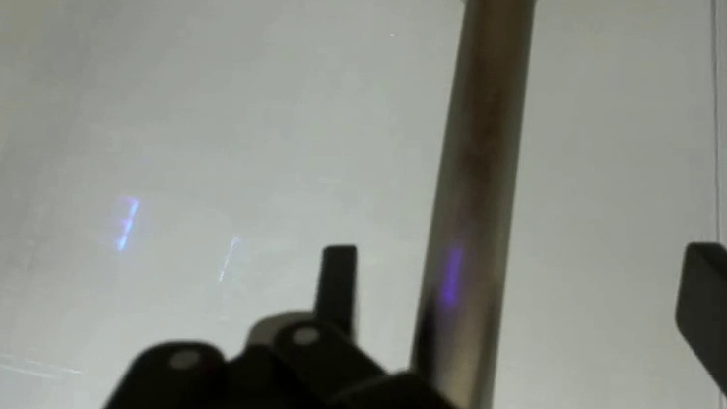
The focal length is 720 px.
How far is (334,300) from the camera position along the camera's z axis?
136 mm

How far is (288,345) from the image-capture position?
118mm

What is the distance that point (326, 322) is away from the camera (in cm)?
12.6

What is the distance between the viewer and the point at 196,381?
0.109m

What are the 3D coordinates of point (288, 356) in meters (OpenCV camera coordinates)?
(-0.012, 0.024, 0.115)

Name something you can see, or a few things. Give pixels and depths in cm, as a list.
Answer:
- handle (488, 122): 17.5 cm

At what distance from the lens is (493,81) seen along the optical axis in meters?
0.179

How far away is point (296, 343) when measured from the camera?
118mm

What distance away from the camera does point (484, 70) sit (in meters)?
0.180

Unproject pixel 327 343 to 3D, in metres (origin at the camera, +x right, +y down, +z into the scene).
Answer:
(-0.006, 0.023, 0.119)

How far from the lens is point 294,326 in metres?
0.122
